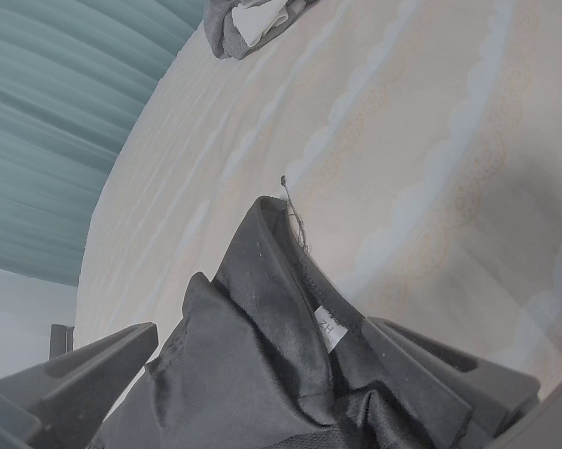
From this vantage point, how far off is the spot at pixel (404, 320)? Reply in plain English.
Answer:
The distance between the lens and the spot at pixel (404, 320) is 9.1 centimetres.
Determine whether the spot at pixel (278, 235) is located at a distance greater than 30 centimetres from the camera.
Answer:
Nope.
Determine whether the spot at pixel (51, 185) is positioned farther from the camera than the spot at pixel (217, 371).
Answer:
Yep.
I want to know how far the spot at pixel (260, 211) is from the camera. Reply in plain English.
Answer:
The distance between the lens and the spot at pixel (260, 211) is 13.7 centimetres.
